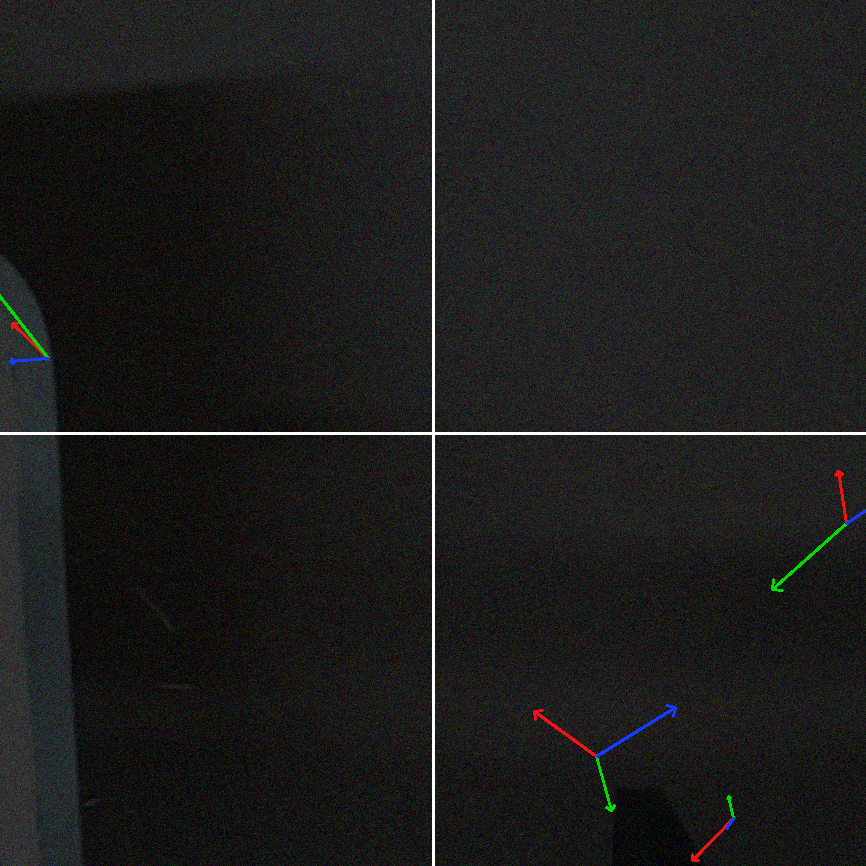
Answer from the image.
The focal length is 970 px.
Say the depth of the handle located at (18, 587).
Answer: 12.0 centimeters
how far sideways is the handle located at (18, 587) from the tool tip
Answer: left: 3.6 centimeters
